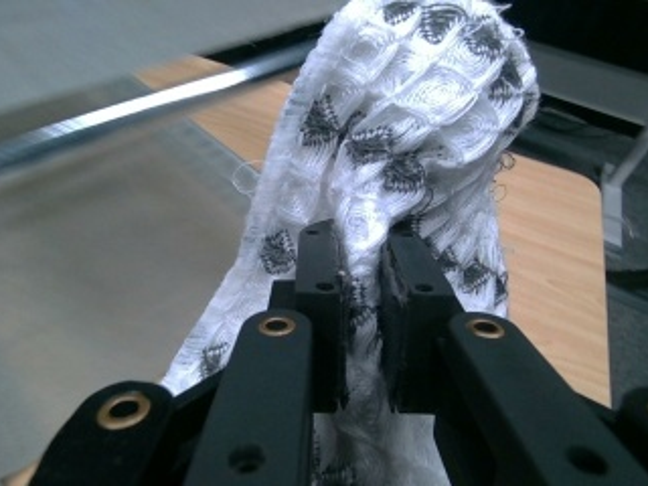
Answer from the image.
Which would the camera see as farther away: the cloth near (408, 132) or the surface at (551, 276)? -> surface at (551, 276)
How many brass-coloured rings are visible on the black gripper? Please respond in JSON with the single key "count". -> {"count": 3}
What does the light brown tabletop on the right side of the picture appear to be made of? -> Wood or wood laminate
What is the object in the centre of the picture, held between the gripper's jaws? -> A white and dark grey patterned cloth
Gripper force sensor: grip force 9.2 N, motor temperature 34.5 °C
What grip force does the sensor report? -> 9.2 N
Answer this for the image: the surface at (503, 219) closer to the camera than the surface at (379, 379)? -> no
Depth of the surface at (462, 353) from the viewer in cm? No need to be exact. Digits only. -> 7
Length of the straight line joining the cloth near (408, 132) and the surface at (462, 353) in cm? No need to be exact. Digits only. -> 6
